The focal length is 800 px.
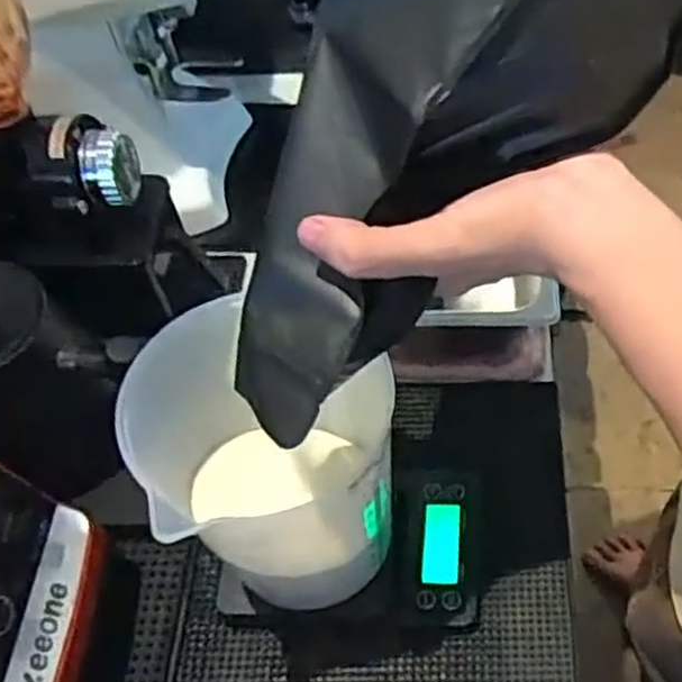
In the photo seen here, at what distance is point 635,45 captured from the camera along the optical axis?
1.110ft

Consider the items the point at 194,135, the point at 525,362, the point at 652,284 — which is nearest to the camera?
the point at 652,284

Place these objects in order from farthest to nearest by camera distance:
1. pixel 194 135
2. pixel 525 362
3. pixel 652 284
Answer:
pixel 194 135 → pixel 525 362 → pixel 652 284

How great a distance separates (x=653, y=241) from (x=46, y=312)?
1.363 ft

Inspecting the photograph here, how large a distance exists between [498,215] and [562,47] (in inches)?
2.84

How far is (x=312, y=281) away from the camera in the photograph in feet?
1.241

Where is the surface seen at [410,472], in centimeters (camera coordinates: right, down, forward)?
(6.1, 11.0, 66.3)

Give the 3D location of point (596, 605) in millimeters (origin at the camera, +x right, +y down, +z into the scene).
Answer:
(443, 457, 1312)

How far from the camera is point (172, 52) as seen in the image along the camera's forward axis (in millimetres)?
817

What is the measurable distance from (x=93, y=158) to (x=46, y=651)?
346mm

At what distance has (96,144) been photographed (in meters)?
0.647

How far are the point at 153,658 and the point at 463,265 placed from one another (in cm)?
41.5

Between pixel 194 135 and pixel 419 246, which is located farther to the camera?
pixel 194 135

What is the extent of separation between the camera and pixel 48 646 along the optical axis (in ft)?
1.759

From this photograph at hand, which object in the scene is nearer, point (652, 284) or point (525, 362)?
point (652, 284)

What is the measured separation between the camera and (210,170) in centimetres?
86.1

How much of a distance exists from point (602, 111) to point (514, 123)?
0.041 metres

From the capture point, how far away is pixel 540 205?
343 mm

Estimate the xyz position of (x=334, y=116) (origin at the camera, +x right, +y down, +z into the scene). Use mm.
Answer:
(0, -98, 369)

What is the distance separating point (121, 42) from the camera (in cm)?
76.3

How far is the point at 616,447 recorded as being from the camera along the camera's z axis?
1.484 metres

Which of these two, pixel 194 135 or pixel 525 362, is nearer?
pixel 525 362

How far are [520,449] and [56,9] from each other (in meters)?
0.493
